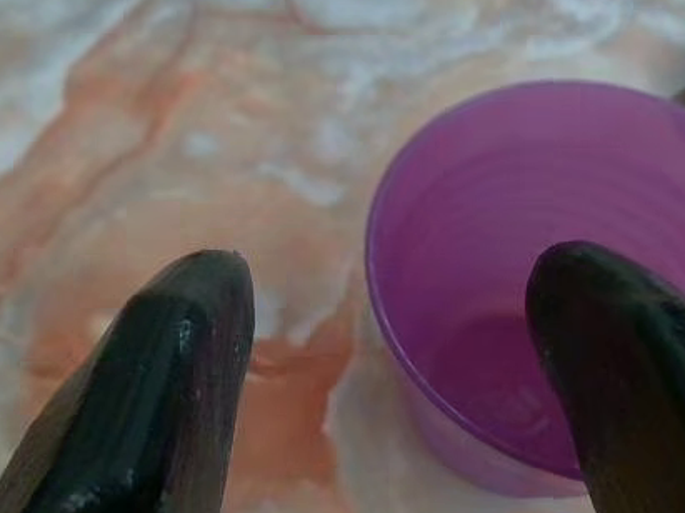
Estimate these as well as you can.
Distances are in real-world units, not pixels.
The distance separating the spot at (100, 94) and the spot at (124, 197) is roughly 5 centimeters.
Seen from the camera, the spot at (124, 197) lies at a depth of 23 centimeters.
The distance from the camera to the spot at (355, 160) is 23 centimeters.
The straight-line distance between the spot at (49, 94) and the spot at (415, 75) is 14 centimeters.
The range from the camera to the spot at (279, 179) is 23 centimeters.
